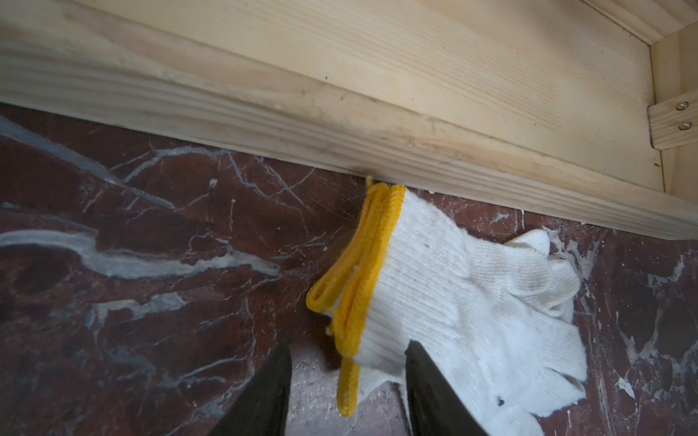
Question: Say whether the gloves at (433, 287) is less than 0.02 m from the pincer tips. (Y/N)
Answer: N

